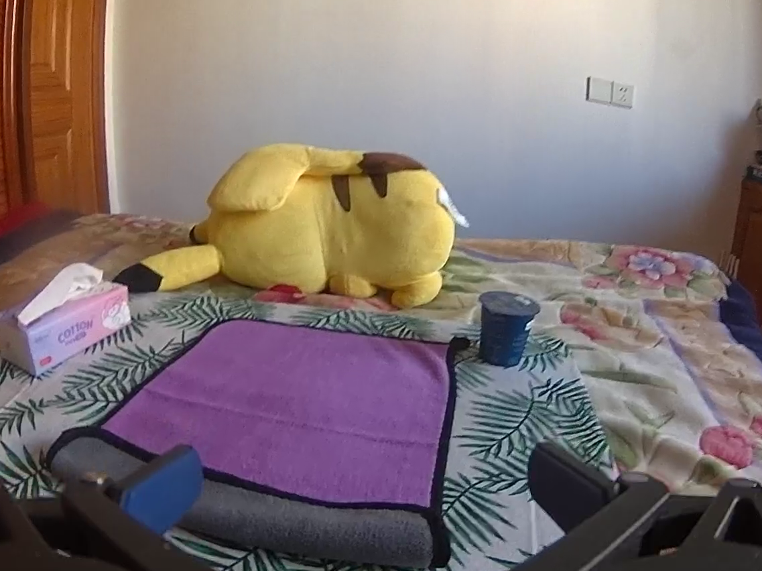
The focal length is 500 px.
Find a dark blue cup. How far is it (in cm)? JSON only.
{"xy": [507, 313], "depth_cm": 49.3}
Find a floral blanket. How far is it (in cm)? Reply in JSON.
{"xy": [690, 407], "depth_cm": 47.7}
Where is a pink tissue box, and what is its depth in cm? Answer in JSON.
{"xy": [80, 323], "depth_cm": 48.4}
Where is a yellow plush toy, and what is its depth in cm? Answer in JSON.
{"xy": [314, 220], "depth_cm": 70.6}
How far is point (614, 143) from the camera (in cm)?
144.8
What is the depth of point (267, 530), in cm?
28.0
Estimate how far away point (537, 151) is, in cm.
152.2
